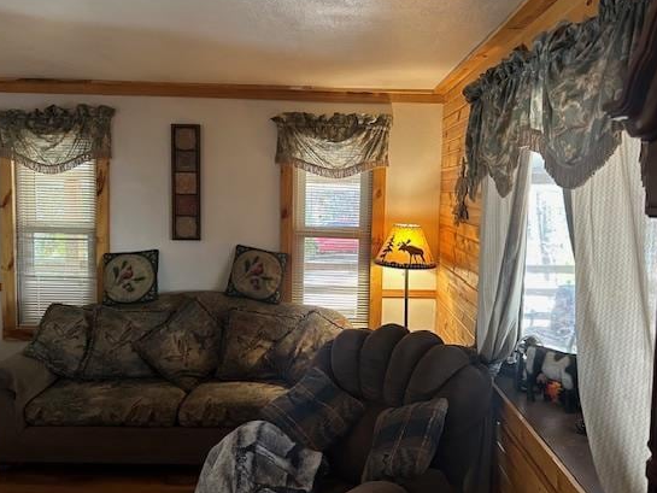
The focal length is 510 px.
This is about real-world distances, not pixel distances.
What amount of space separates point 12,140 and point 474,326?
3506 millimetres

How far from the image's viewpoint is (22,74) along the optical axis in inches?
140

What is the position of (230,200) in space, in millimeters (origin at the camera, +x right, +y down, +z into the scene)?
(-743, -350, 3854)

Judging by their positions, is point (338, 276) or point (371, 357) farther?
point (338, 276)

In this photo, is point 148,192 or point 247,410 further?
point 148,192

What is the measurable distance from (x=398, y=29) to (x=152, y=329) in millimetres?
2505

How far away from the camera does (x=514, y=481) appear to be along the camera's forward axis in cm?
216

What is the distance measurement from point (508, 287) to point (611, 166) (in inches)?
40.6

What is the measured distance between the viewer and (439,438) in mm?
2141

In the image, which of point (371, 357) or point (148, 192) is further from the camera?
point (148, 192)

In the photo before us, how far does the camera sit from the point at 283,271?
379 centimetres

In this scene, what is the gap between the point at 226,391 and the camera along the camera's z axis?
3.20m

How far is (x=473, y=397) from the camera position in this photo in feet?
7.25

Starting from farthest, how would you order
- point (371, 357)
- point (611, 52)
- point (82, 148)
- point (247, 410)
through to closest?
point (82, 148) > point (247, 410) > point (371, 357) > point (611, 52)

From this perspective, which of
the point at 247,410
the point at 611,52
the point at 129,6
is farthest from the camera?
the point at 247,410

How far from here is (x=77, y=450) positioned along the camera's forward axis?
3.08 m

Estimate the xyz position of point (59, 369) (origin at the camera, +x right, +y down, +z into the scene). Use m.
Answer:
(-1.77, 0.81, 3.37)

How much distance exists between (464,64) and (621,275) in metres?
1.95

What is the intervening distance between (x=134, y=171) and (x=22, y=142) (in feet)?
2.72

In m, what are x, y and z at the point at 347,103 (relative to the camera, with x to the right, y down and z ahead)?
(0.15, -1.08, 3.79)

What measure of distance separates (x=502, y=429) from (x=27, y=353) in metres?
2.92

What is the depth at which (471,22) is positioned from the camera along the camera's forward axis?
229 centimetres

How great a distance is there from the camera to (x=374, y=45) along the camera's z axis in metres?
2.65
